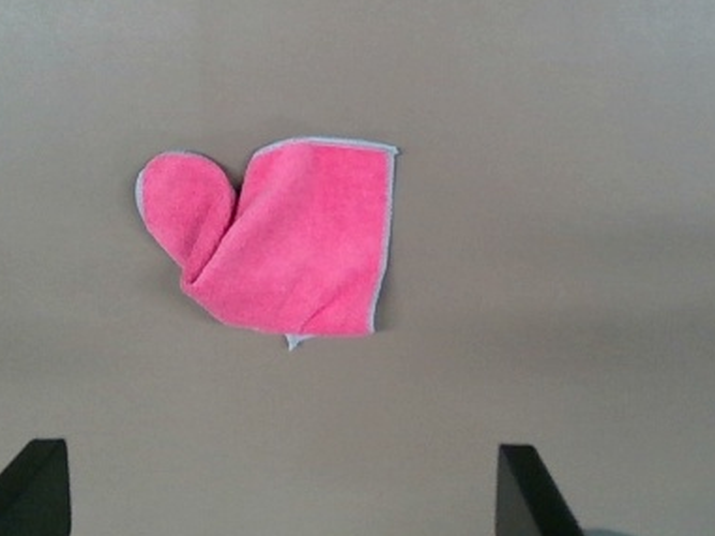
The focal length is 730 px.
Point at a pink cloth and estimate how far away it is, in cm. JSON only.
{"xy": [286, 257], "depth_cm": 54.4}
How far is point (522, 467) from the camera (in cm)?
13.4
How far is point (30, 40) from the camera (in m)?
0.534
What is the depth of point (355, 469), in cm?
59.0
